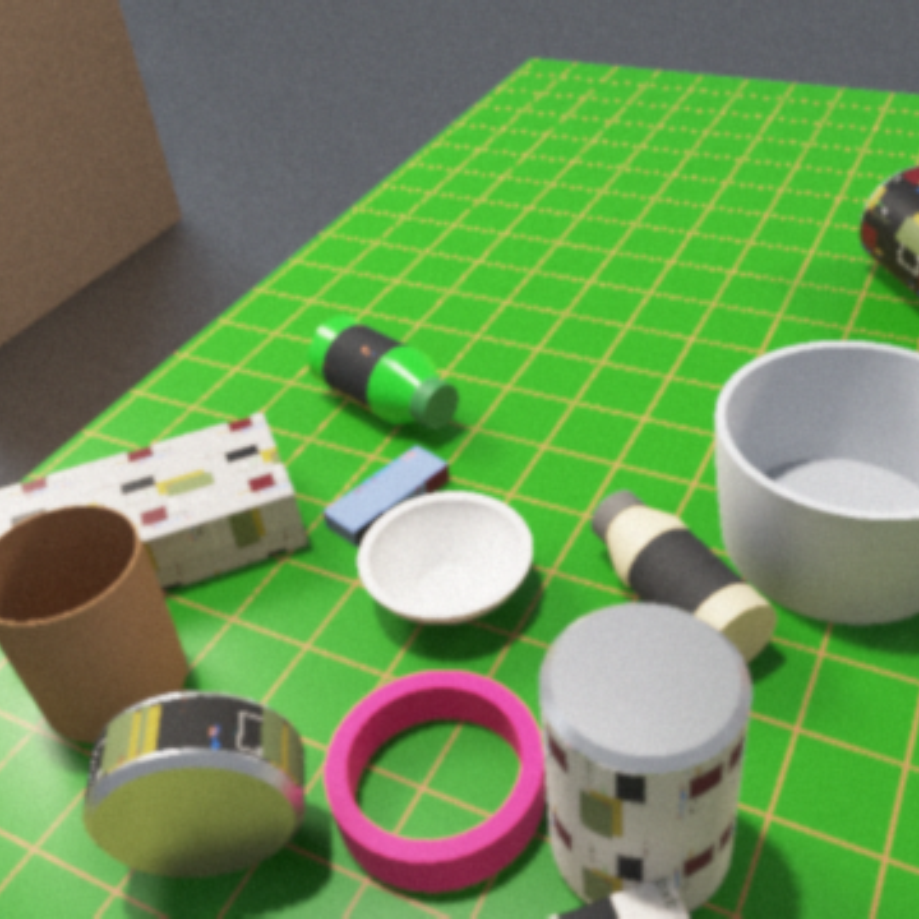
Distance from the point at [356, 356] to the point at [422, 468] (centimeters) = 9.2
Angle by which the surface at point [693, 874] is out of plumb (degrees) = 0
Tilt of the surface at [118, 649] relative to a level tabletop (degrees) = 89
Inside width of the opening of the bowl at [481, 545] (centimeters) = 8.0
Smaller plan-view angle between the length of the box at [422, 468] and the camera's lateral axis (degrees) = 45
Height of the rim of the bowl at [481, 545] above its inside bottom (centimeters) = 2.6
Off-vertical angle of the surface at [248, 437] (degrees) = 90
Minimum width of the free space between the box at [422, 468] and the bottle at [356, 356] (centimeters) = 1.5
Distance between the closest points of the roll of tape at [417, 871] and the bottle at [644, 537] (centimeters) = 8.3
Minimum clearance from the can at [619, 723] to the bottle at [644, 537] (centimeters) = 4.7
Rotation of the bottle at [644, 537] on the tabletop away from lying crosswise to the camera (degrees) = 62
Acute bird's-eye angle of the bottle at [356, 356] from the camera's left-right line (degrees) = 45
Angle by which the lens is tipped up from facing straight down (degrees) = 50
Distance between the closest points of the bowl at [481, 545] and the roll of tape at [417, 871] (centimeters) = 2.9
